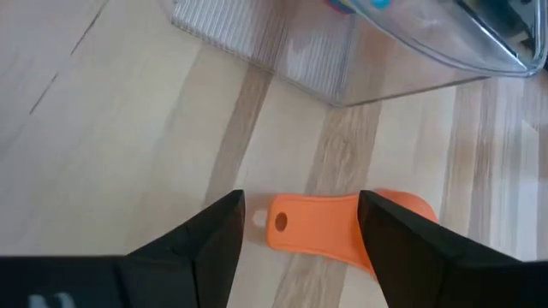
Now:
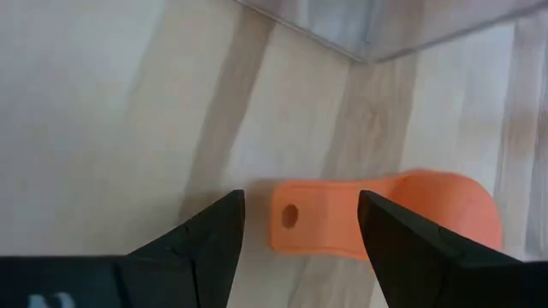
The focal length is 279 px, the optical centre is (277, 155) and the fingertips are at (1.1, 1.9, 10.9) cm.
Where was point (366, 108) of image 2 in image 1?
[339, 140]
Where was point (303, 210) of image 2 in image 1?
[291, 218]
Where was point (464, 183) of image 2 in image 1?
[413, 200]
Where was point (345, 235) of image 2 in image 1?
[325, 239]
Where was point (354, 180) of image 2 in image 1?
[331, 196]
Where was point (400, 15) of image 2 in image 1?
[367, 72]
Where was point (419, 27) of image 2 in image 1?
[381, 82]
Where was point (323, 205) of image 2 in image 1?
[307, 215]
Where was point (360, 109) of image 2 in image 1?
[335, 141]
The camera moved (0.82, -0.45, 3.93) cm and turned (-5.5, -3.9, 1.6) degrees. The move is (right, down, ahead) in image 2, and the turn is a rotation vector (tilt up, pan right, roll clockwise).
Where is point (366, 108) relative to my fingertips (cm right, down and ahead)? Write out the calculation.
Match in image 1: (339, 140)
Lens distortion: small
With the camera's turn undone = (339, 140) rotated by (5.5, 3.9, -1.6) degrees = (359, 110)
Disparity in x = 359 − 366 = -7 px, too small to triangulate
Depth by eye ≈ 14.6 cm
Right of the camera = (x − centre x) × depth / focal length = (366 − 277) × 14.6 / 279 = 4.7 cm
Down from the camera = (y − centre y) × depth / focal length = (108 − 155) × 14.6 / 279 = -2.5 cm
From the fingertips = (right, down, depth) − fingertips = (4.7, -2.5, 14.6) − (1.1, 1.9, 10.9) = (3.6, -4.4, 3.7) cm
Would closing now pinch that exact spot? no
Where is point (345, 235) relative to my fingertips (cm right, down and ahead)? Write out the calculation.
Match in image 1: (325, 239)
Lens distortion: small
With the camera's turn undone = (325, 239) rotated by (5.5, 3.9, -1.6) degrees = (345, 210)
Disparity in y = 210 − 235 = -25 px
Pixels from centre = 210 − 155 = 55 px
Depth = (focal length × move down − pixels from centre × move ahead) / disparity = (279 × (-0.45) − 55 × 3.93) / (-25) = (-125.55 − 216.15) / (-25) = -341.7 / (-25) = 13.7 cm
Right of the camera = (x − centre x) × depth / focal length = (345 − 277) × 13.7 / 279 = 3.3 cm
Down from the camera = (y − centre y) × depth / focal length = (235 − 155) × 13.7 / 279 = 3.9 cm
From the fingertips = (right, down, depth) − fingertips = (3.3, 3.9, 13.7) − (1.1, 1.9, 10.9) = (2.2, 2.0, 2.8) cm
Would closing now pinch that exact spot? no
